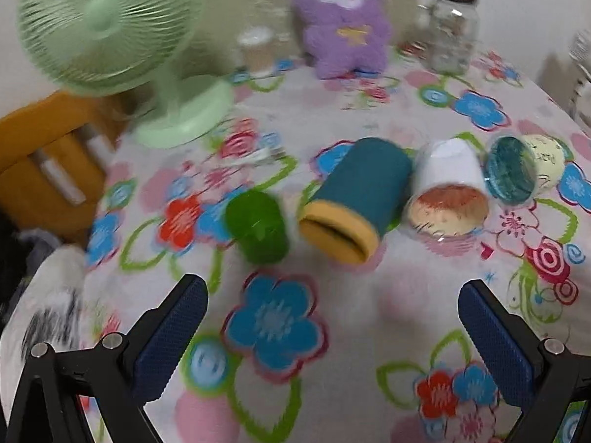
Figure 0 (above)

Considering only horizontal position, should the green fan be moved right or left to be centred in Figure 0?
right
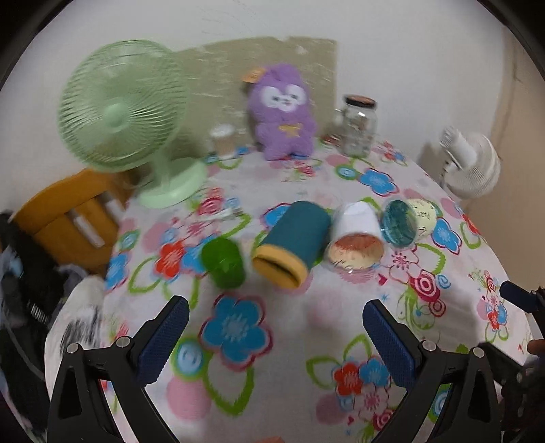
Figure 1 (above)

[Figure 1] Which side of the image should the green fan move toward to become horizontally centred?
right
